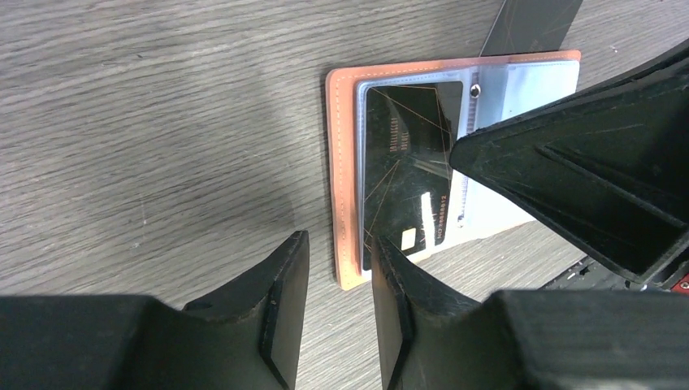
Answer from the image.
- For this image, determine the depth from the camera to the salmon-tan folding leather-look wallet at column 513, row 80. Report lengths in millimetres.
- Close to 176mm.
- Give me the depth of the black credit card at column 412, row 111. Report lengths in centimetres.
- 15.7cm or so.
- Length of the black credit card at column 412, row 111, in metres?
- My estimate is 0.086m.
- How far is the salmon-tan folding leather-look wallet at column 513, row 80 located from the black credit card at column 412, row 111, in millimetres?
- Best guess: 61mm.
